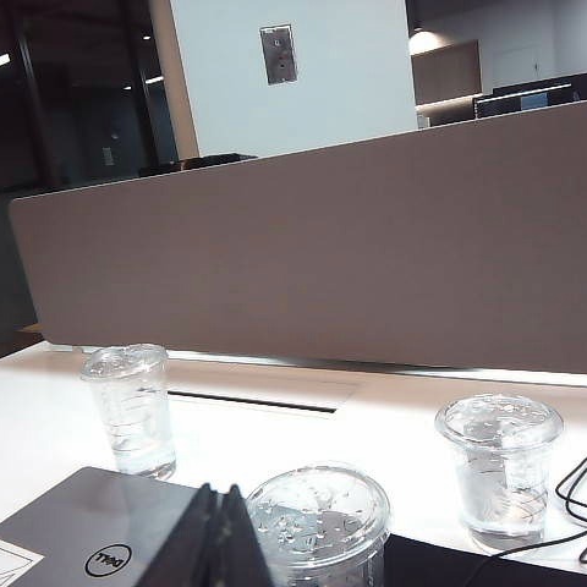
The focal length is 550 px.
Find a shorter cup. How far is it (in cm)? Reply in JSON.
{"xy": [499, 465], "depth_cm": 41.4}
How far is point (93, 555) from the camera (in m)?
0.497
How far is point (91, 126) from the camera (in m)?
3.968
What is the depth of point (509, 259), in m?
0.682
